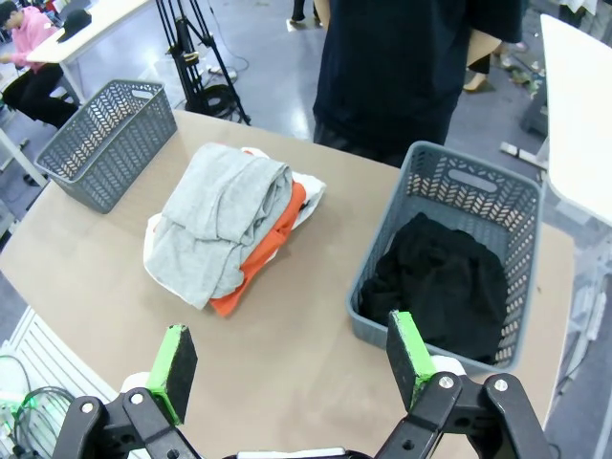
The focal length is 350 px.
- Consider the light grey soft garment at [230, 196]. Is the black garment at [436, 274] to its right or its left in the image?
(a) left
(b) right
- b
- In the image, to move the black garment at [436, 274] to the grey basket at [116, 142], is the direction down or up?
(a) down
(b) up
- b
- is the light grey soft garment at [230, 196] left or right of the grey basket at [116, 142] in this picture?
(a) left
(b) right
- b
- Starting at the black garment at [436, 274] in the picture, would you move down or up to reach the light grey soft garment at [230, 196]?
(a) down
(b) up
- b
